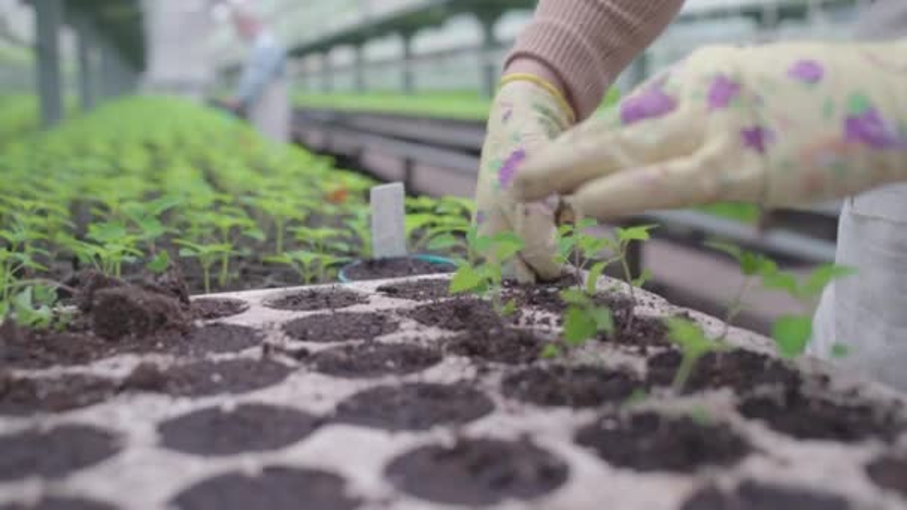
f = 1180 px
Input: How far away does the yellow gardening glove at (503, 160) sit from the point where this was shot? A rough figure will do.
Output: It's roughly 90 centimetres from the lens.
